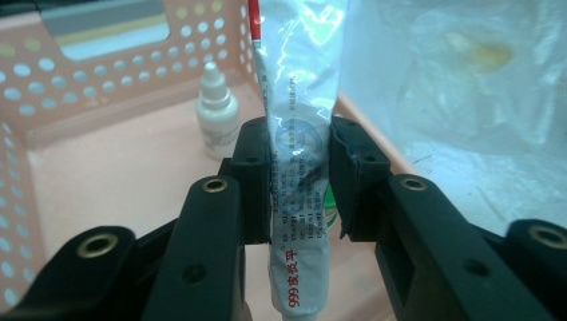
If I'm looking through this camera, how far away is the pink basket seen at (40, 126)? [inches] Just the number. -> 9.3
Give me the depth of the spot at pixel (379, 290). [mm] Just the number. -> 196
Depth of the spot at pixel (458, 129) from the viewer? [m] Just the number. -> 0.283
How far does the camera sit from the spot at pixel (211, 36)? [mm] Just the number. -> 262
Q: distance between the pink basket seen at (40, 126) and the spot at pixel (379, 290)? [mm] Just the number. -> 292
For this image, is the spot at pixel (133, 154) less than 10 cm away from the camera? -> nope
